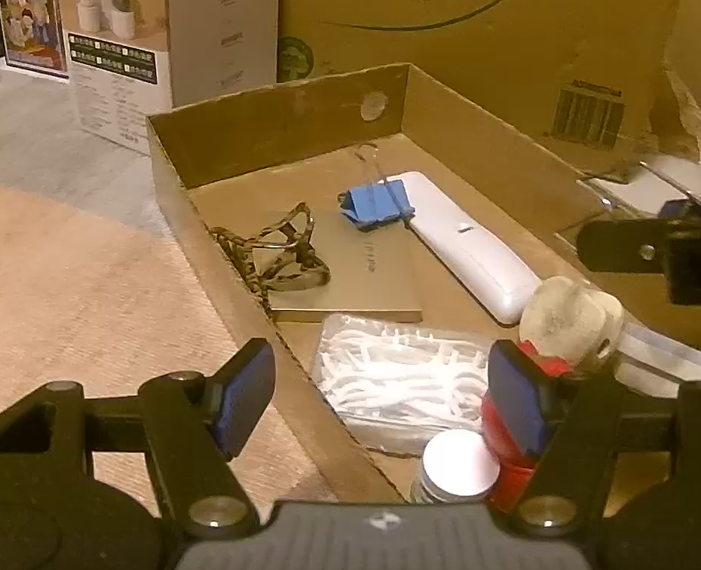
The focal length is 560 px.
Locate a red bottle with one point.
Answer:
(510, 434)

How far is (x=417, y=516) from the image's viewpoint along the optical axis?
0.064 m

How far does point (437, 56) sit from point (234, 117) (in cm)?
17.2

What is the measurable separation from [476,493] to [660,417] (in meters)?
0.126

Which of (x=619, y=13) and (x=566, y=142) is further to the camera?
(x=566, y=142)

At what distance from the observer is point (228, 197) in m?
0.375

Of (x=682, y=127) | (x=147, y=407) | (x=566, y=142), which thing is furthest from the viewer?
(x=682, y=127)

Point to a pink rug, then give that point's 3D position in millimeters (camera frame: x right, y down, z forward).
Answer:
[7, 293], at (-209, 11, 297)

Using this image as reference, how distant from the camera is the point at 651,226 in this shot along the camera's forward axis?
0.158m

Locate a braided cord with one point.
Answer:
[277, 255]

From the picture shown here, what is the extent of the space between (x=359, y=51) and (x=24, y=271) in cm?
31.0

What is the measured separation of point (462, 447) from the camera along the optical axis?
0.214 metres

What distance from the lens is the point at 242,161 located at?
387mm

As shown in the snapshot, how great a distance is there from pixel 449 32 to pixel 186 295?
277mm

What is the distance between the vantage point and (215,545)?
59 millimetres

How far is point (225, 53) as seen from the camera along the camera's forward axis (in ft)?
1.297

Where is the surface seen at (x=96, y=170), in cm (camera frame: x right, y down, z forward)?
(-19.7, -8.3, 39.6)

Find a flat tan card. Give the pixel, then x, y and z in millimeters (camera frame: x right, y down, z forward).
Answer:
(352, 276), at (1, -5, 319)

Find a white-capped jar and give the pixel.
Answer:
(459,463)

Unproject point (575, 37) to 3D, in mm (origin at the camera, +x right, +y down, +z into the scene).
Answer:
(167, -181, 363)

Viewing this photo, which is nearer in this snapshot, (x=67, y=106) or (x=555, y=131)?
(x=555, y=131)

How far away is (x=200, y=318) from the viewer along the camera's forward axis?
0.300 metres
